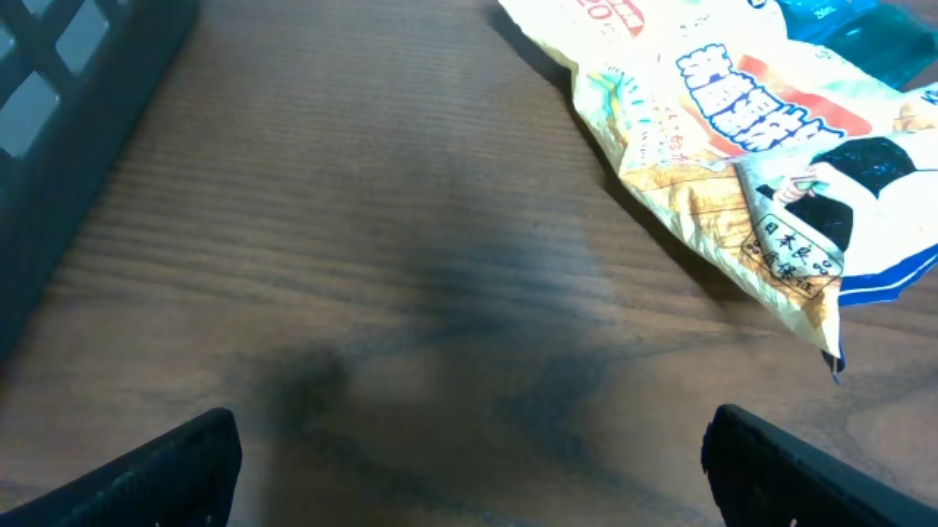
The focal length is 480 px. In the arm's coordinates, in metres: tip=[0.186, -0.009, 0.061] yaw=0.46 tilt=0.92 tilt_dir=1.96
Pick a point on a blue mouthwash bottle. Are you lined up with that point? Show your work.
Blue mouthwash bottle: at (865, 30)
Spot straight below the gripper: (449, 458)
Offset right in the picture ~ 0.192 m
Offset up in the picture ~ 0.192 m
Picture right, in the arm's axes = (cos(yaw), sin(yaw)) = (cos(0.46), sin(0.46)) = (0.896, 0.444)
Picture up, in the arm's axes = (-sin(yaw), cos(yaw)) = (-0.444, 0.896)
Move = offset right * picture right + offset up * picture up = 0.192 * (0.896, 0.444) + 0.192 * (-0.444, 0.896) = (0.087, 0.257) m
Goal = tip + move = (0.186, -0.009) + (0.087, 0.257) = (0.273, 0.248) m
Distance to move = sqrt(0.087**2 + 0.257**2) = 0.271 m
Lined up (within 0.02 m)? 0.271 >= 0.02, so no
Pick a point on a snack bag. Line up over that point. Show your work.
Snack bag: at (733, 119)
Spot straight below the gripper: (449, 458)
Offset right in the picture ~ 0.110 m
Offset up in the picture ~ 0.127 m
Picture right, in the arm's axes = (cos(yaw), sin(yaw)) = (cos(0.46), sin(0.46)) = (0.896, 0.444)
Picture up, in the arm's axes = (-sin(yaw), cos(yaw)) = (-0.444, 0.896)
Move = offset right * picture right + offset up * picture up = 0.110 * (0.896, 0.444) + 0.127 * (-0.444, 0.896) = (0.042, 0.163) m
Goal = tip + move = (0.186, -0.009) + (0.042, 0.163) = (0.228, 0.154) m
Distance to move = sqrt(0.042**2 + 0.163**2) = 0.168 m
Already lined up (within 0.02 m)? 0.168 >= 0.02, so no
